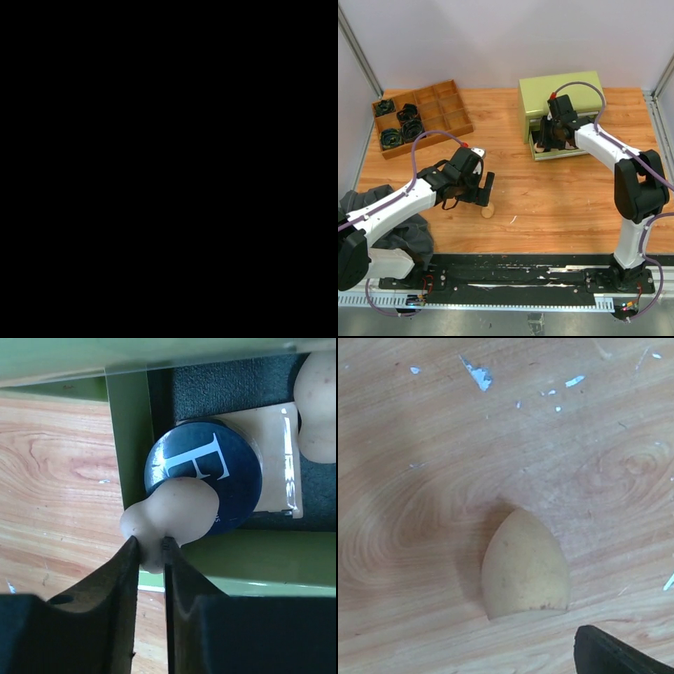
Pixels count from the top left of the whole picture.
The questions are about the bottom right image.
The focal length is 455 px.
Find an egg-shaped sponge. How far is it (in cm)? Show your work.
Pixel: (525, 567)
Opposite edges: (516, 508), (530, 615)
Size in pixels = sqrt((530 - 516)**2 + (615 - 508)**2) = 108 px
Real size ~ 4.8 cm
Depth = focal length * real size / size in pixels = 455 * 4.8 / 108 = 20.2 cm
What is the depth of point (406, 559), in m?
0.218
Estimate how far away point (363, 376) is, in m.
0.190
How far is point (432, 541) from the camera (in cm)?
21.7
